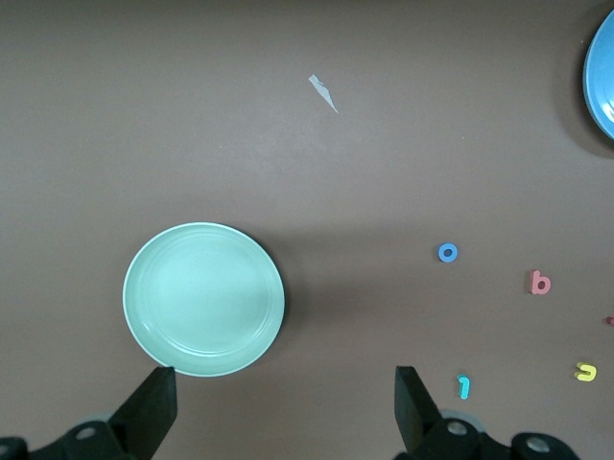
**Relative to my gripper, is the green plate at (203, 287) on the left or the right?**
left

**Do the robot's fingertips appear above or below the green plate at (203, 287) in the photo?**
below

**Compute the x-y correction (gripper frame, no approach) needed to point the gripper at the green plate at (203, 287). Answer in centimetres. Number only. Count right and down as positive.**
(-12.7, 3.5)

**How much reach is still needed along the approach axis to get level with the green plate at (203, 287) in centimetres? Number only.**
31.2

